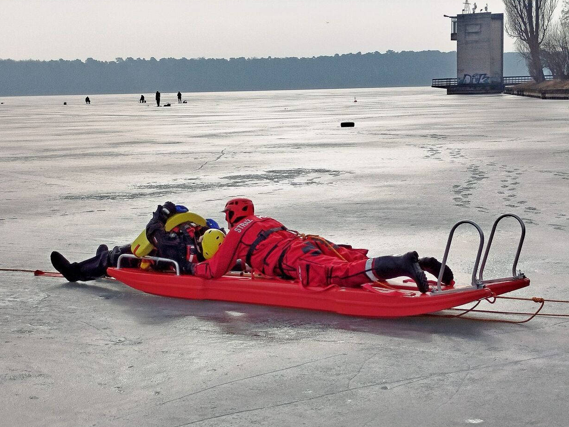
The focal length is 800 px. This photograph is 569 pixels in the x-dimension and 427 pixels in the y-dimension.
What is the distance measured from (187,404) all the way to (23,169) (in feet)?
43.6

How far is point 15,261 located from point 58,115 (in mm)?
50020

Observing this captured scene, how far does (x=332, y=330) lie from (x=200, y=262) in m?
1.46

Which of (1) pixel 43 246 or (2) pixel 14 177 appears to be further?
(2) pixel 14 177

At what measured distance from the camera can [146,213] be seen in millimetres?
9696

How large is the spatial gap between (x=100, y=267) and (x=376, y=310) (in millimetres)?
2525

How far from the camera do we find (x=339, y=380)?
407 centimetres

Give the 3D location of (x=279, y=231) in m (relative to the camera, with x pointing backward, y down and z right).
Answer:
(-5.59, 0.13, -0.04)

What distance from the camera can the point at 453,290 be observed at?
16.1ft

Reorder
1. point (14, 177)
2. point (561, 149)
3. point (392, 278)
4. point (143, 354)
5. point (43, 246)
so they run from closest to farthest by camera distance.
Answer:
point (143, 354) < point (392, 278) < point (43, 246) < point (14, 177) < point (561, 149)

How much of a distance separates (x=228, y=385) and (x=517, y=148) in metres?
15.0

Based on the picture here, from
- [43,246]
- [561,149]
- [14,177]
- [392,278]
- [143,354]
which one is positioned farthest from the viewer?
[561,149]

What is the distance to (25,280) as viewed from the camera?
6.62 metres

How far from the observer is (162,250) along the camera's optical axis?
20.1 feet

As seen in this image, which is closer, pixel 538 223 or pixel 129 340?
pixel 129 340

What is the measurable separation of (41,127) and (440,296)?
3305cm

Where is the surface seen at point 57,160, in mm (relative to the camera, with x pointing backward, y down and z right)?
(-18001, -1201, -5107)

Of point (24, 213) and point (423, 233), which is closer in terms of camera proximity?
point (423, 233)

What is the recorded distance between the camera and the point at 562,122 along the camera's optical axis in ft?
89.1

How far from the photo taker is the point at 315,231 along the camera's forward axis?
8289 millimetres

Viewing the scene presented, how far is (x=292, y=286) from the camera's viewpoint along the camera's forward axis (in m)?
5.37

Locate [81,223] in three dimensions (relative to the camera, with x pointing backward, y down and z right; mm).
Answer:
(-9227, 116, -2344)

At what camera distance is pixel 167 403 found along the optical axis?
3787mm
